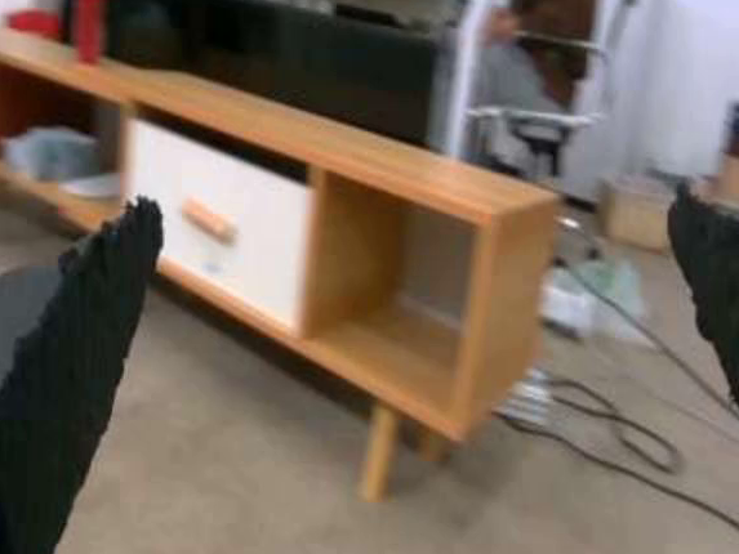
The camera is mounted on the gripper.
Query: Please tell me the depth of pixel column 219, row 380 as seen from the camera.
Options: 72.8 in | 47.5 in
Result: 47.5 in
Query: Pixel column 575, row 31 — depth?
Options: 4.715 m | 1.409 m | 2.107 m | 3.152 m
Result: 2.107 m
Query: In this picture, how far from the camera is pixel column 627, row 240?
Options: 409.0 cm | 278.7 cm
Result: 278.7 cm
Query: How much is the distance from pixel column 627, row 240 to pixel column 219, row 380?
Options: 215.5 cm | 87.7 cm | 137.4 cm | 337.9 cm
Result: 215.5 cm
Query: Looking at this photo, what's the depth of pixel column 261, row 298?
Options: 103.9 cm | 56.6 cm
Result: 103.9 cm
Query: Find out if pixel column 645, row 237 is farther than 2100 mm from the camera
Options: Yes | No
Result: Yes
